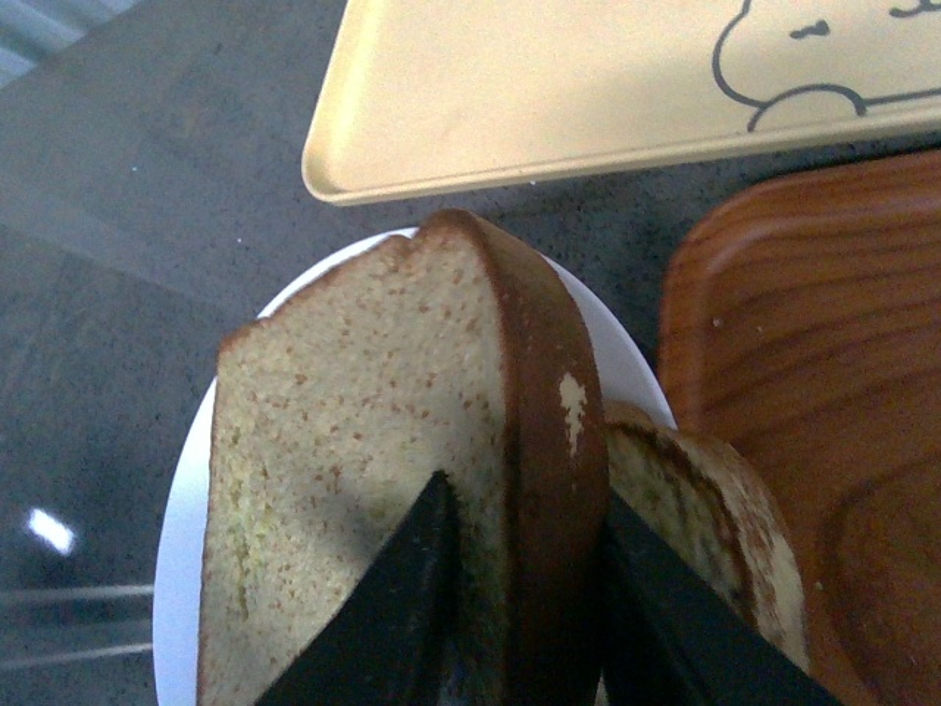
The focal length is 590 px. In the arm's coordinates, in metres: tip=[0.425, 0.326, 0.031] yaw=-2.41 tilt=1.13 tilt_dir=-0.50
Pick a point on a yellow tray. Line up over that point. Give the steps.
Yellow tray: at (449, 96)
Where the gripper would land: (516, 491)
Gap right in the picture ≈ -0.056 m
Gap up in the picture ≈ 0.193 m
Picture right, in the arm's axes = (cos(yaw), sin(yaw)) = (cos(-2.41), sin(-2.41)) = (-0.744, -0.668)
Picture up, in the arm's axes = (-sin(yaw), cos(yaw)) = (0.668, -0.744)
Move = gap right · picture right + gap up · picture up = -0.056 · (-0.744, -0.668) + 0.193 · (0.668, -0.744) = (0.171, -0.106) m
Goal = tip + move = (0.425, 0.326) + (0.171, -0.106) = (0.596, 0.220) m
Distance to move = √(0.171² + (-0.106)²) = 0.201 m
Lined up to begin with (within 0.02 m)? 0.201 ≥ 0.02, so no
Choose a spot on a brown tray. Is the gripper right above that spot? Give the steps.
Brown tray: at (802, 322)
Where the gripper would land: (516, 491)
Gap right in the picture ≈ 0.047 m
Gap up in the picture ≈ 0.054 m
Picture right, in the arm's axes = (cos(yaw), sin(yaw)) = (cos(-2.41), sin(-2.41)) = (-0.744, -0.668)
Picture up, in the arm's axes = (-sin(yaw), cos(yaw)) = (0.668, -0.744)
Move = gap right · picture right + gap up · picture up = 0.047 · (-0.744, -0.668) + 0.054 · (0.668, -0.744) = (0.001, -0.072) m
Goal = tip + move = (0.425, 0.326) + (0.001, -0.072) = (0.426, 0.254) m
Distance to move = √(0.001² + (-0.072)²) = 0.072 m
Lined up (within 0.02 m)? 0.072 ≥ 0.02, so no
